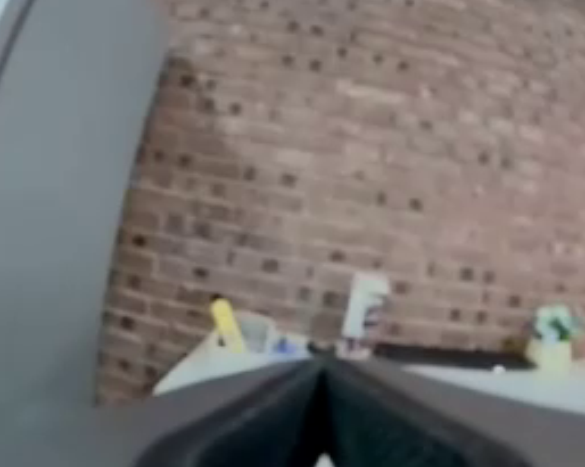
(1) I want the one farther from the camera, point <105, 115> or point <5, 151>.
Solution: point <105, 115>
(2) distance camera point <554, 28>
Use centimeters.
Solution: 91.4
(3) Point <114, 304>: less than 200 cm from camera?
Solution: yes
